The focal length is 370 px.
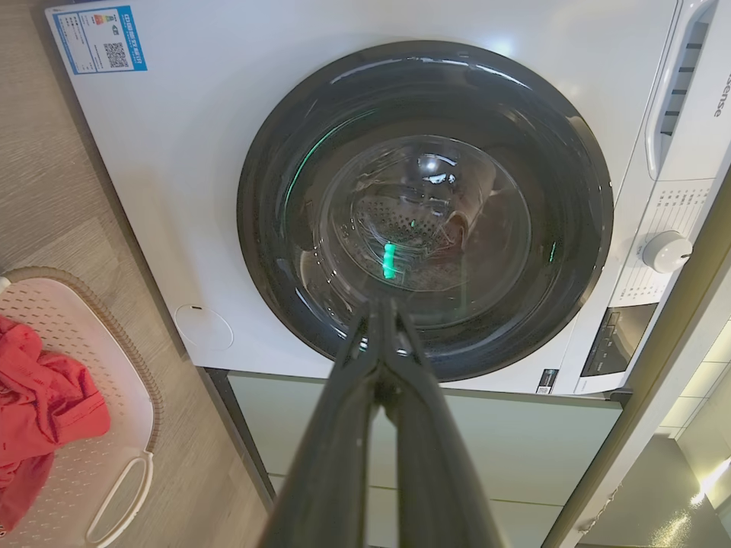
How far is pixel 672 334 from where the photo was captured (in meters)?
0.53

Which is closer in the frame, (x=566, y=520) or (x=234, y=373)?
(x=234, y=373)

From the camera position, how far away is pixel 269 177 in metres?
0.47

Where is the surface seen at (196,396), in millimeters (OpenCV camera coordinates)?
(-368, 268, 845)

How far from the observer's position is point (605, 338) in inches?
21.79

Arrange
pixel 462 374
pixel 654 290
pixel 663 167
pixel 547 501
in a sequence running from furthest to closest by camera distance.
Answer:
pixel 547 501 → pixel 462 374 → pixel 654 290 → pixel 663 167

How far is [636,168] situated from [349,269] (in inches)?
15.46

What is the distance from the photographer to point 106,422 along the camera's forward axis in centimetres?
49.2

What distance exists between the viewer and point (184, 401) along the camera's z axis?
0.81m

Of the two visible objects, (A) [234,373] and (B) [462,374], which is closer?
(B) [462,374]

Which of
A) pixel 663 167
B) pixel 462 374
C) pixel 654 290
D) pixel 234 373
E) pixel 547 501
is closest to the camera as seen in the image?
pixel 663 167

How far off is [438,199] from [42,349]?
51.5 centimetres

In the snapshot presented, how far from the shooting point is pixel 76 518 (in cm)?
42.5

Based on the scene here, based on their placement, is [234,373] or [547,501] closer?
[234,373]

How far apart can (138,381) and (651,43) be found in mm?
688

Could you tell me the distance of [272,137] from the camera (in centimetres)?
43.7

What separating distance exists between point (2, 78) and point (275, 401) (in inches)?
26.65

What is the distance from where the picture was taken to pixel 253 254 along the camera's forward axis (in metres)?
0.53

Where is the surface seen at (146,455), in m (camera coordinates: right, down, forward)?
(-0.273, 0.227, 0.484)

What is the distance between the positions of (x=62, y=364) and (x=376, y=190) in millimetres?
433

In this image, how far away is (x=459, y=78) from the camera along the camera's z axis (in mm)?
361

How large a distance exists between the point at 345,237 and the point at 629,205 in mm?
370

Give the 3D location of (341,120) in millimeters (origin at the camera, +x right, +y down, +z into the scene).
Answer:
(-27, -176, 425)
